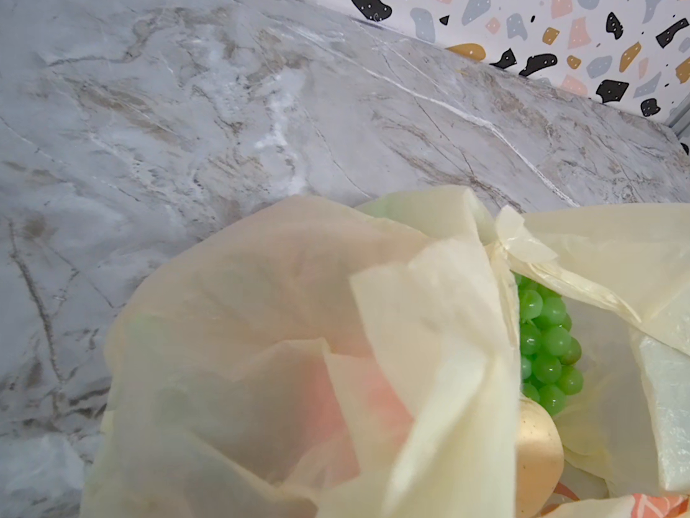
Input: Pixel (26,143): less than 0.2 meters from camera? Format: JSON
Output: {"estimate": false}
Input: Pixel (255,63): less than 0.9 meters from camera? Format: JSON
Output: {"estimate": true}
Input: Pixel (131,288): less than 0.4 meters from camera? Format: JSON
Output: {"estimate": true}
Input: Pixel (201,120): less than 0.2 meters from camera? Format: JSON
Output: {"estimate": false}
Input: Pixel (41,270): less than 0.11 meters from camera? Format: JSON
Output: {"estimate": false}
Input: Pixel (320,91): less than 0.6 meters from camera? Format: JSON
Output: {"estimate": true}
